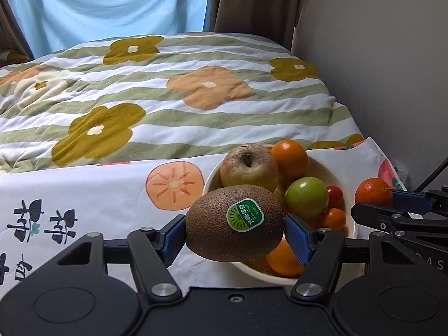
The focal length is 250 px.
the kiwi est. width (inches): 2.2
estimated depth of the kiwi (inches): 5.1
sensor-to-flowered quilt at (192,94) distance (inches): 30.5
